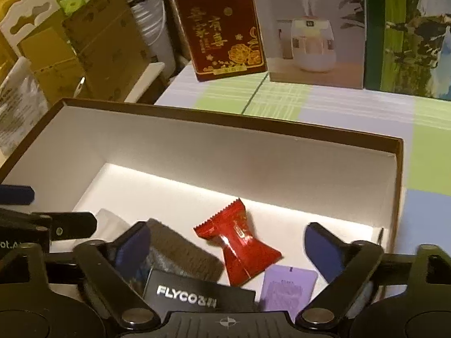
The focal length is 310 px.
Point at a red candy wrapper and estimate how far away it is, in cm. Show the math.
Position in the image: (239, 245)
Opposite edges: (217, 212), (259, 274)
Apparent size = sqrt((259 - 217)**2 + (274 - 212)**2) = 75 px
Real size ~ 6.7 cm
Depth = focal length * real size / apparent size = 310 * 6.7 / 75 = 27.7 cm
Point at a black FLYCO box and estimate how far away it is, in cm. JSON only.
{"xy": [197, 295], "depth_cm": 20.4}
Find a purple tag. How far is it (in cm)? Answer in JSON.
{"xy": [288, 288], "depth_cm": 23.4}
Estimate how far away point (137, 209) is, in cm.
33.5
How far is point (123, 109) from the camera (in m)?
0.28
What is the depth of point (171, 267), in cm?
25.1
